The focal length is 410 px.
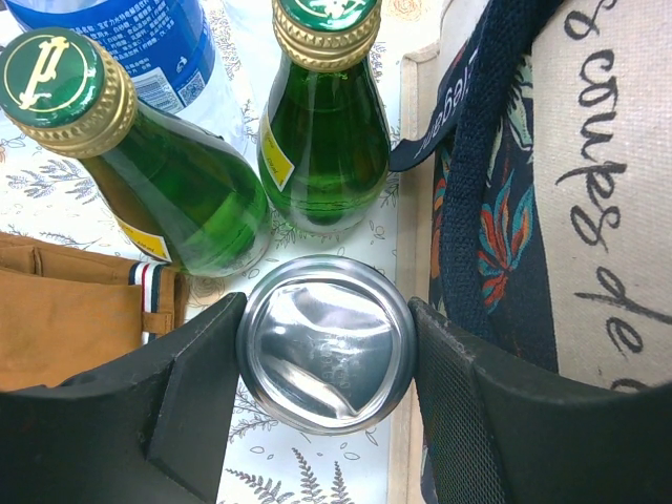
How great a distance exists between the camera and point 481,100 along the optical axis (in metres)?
0.135

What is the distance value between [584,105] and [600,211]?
0.027m

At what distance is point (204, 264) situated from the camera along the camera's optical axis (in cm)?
20.0

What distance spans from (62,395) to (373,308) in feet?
0.262

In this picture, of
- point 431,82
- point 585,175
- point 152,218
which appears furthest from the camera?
point 431,82

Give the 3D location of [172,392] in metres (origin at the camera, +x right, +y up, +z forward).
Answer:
(-0.031, -0.028, 0.083)

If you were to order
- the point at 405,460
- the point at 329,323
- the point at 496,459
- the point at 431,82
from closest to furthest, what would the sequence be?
the point at 496,459
the point at 329,323
the point at 405,460
the point at 431,82

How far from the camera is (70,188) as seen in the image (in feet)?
0.915

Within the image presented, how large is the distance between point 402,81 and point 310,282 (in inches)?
8.84

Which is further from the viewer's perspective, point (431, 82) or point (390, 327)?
point (431, 82)

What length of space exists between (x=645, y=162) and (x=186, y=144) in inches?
5.14

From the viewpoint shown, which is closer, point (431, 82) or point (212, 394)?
point (212, 394)

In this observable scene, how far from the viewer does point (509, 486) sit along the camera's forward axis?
0.222 feet

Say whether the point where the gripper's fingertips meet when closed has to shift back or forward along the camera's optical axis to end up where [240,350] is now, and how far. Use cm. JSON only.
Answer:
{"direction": "back", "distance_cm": 2.8}

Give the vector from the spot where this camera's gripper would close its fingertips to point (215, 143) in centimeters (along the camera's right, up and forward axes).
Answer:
(-4.5, 6.4, 2.0)

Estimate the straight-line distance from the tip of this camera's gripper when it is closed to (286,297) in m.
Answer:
0.032

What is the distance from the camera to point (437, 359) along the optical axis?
10.7 centimetres

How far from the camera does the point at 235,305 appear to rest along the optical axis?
0.136 metres

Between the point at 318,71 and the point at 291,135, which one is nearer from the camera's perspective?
the point at 318,71

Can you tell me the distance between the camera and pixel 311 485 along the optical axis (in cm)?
25.6

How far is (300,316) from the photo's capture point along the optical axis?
119 millimetres

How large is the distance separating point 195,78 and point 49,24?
0.196ft

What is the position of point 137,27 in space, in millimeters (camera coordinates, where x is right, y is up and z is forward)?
(-63, 76, 135)

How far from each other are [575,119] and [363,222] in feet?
0.597

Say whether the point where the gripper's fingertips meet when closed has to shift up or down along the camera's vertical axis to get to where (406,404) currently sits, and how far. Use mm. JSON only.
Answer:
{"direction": "down", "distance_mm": 77}

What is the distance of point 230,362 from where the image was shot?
0.128 metres

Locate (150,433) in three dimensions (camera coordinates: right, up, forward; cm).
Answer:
(-3.2, -3.2, 7.3)
